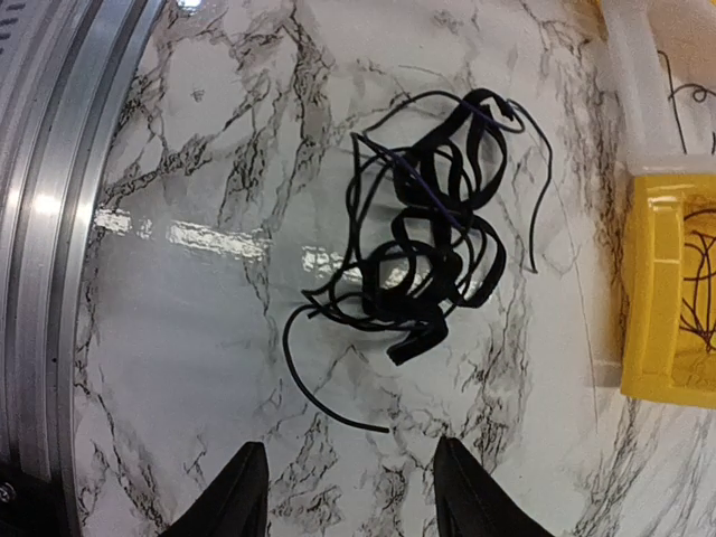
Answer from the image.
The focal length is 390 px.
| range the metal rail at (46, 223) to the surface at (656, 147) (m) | 0.312 |
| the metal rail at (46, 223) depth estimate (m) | 0.144 |
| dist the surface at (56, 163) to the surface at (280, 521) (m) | 0.205 |
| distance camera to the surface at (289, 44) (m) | 0.161 |
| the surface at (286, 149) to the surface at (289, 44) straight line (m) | 0.054 |
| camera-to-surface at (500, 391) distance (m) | 0.178 |
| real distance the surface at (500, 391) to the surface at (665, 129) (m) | 0.169 |
